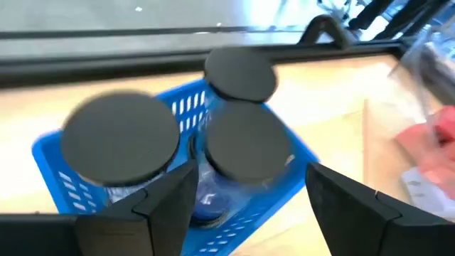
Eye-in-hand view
The gap from the gripper tips to the blue basket at <52, 167> is around 4.2 inches.
